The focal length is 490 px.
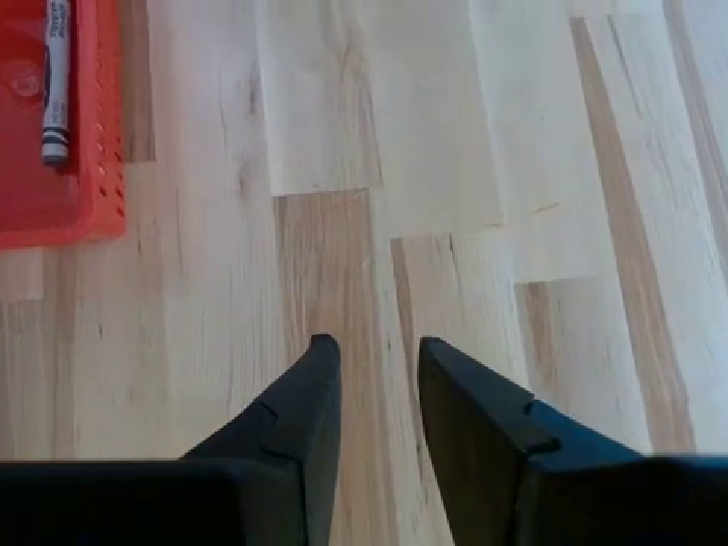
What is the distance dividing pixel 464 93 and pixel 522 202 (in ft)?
0.169

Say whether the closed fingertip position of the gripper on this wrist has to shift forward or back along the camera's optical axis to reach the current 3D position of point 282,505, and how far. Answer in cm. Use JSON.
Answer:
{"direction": "back", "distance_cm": 6.6}

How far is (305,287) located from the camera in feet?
0.614

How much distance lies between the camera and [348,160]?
19.7cm

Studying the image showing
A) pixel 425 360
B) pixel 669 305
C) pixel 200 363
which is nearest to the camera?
pixel 425 360

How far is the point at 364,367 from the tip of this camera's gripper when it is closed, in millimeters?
77

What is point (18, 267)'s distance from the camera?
0.177 m

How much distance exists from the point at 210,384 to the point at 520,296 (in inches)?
4.87

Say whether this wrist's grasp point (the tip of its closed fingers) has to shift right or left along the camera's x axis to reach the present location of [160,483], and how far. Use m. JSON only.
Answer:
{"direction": "left", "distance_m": 0.019}

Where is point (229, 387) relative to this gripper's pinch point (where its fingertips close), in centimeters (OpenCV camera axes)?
(-5.5, 2.4, 6.9)

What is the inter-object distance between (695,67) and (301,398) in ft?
0.780

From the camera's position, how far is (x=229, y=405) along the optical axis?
0.178 meters

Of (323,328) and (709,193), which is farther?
(709,193)

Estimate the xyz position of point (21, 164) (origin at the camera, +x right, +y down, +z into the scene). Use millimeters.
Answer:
(-132, -42, 181)

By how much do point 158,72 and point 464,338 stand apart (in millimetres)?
162

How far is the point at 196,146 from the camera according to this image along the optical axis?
0.627 feet

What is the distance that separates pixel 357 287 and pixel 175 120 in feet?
0.323

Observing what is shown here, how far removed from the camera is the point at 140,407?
0.174 m

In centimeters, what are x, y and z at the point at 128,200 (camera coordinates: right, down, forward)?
(-9.2, -2.8, 18.6)

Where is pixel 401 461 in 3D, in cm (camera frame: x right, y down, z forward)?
(1.3, 7.0, 18.1)

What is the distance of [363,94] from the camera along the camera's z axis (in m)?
0.201

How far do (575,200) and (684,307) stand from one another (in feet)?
0.198

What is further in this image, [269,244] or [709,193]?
[709,193]

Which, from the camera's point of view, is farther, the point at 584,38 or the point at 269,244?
the point at 584,38

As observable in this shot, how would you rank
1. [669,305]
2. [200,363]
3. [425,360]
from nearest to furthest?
1. [425,360]
2. [200,363]
3. [669,305]

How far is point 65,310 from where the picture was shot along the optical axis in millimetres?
177

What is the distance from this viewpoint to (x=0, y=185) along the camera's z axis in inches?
7.02
